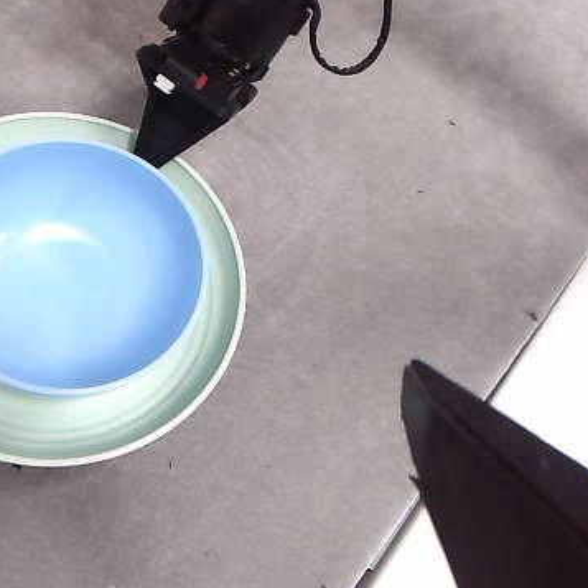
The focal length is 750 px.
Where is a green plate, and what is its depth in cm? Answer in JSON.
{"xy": [37, 429], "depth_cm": 35.1}
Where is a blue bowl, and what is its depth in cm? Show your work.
Position in the image: (61, 262)
Endpoints: (61, 142), (61, 392)
Size in the image = 392 - 142 = 250 px
Actual size ≈ 13.5 cm
Distance from the camera = focal length * actual size / size in the image = 750 * 13.5 / 250 = 40.5 cm
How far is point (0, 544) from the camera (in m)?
0.340
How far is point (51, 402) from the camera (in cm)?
35.8
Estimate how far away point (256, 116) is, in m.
0.529
